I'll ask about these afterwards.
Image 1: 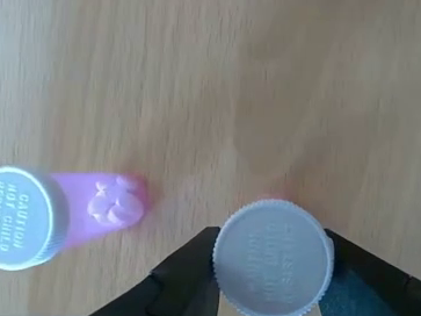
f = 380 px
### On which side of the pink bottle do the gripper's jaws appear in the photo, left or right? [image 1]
right

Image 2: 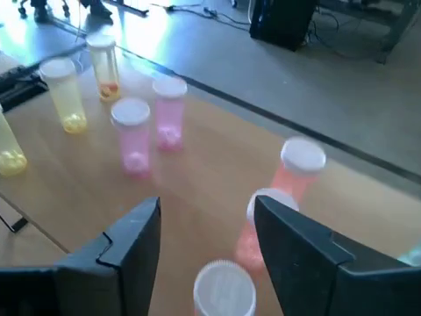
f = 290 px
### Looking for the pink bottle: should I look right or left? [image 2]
left

